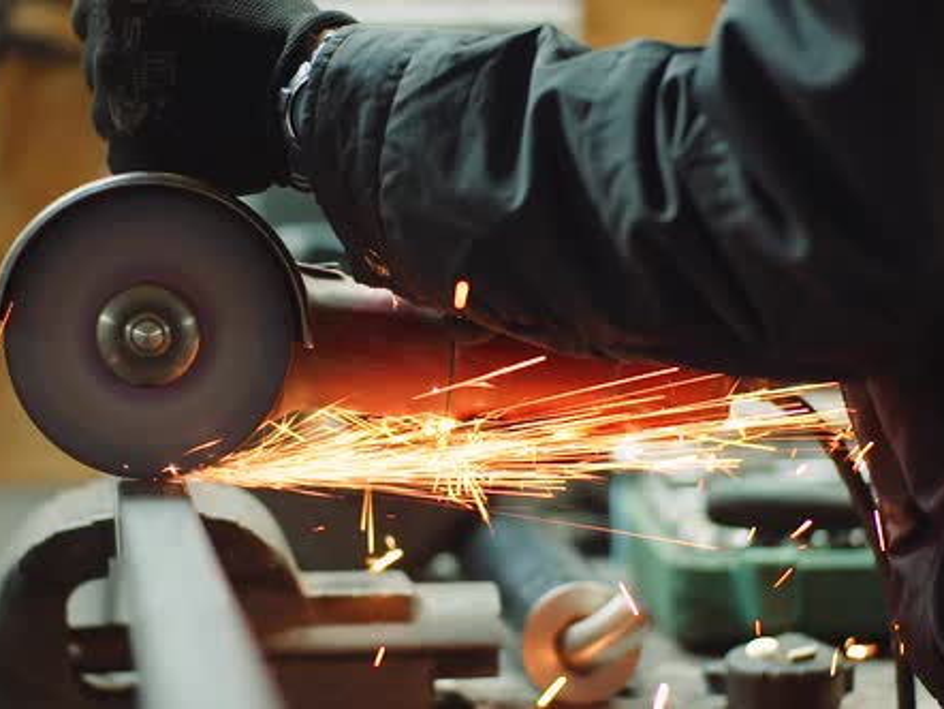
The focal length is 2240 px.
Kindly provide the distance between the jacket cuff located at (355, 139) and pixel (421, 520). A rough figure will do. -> approximately 402 mm
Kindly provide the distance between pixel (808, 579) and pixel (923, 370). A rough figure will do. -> approximately 396 mm
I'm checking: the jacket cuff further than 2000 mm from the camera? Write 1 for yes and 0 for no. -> 0
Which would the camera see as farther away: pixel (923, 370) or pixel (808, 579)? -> pixel (808, 579)
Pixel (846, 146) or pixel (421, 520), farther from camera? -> pixel (421, 520)
